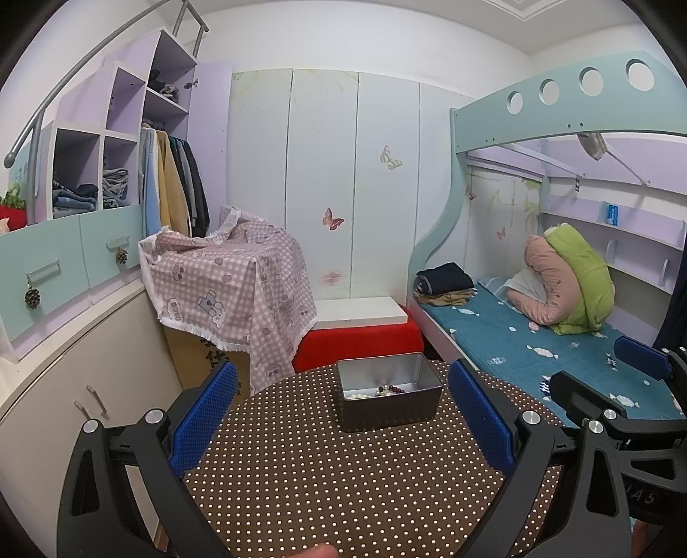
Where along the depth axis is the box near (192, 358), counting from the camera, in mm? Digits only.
910
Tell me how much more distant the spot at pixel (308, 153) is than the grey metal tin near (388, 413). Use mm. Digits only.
1059
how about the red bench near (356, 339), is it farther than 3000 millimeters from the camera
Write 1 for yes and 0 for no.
0
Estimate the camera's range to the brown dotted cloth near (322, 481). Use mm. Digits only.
261
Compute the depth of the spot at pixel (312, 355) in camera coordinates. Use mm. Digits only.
1373
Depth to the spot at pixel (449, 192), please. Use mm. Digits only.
1563
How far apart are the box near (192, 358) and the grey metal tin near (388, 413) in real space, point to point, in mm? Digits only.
890
